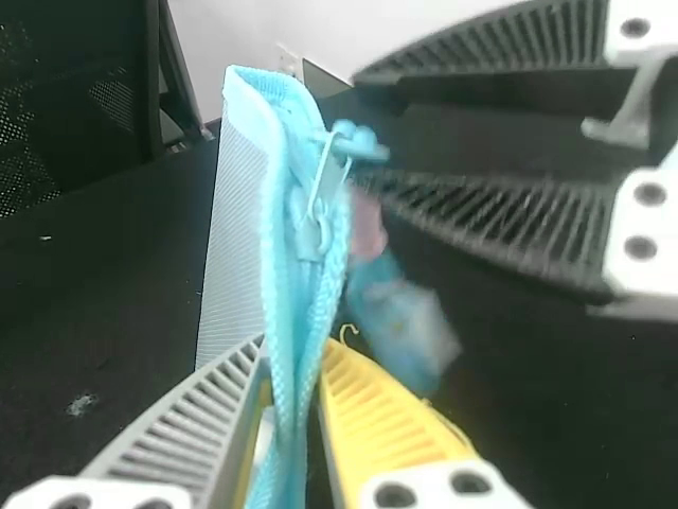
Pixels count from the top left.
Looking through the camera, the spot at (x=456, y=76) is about 151 millimetres away.
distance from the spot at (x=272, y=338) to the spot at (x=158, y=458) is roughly 34 millimetres
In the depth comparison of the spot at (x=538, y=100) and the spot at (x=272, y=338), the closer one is the spot at (x=272, y=338).
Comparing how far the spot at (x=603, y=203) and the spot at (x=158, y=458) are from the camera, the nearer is the spot at (x=158, y=458).
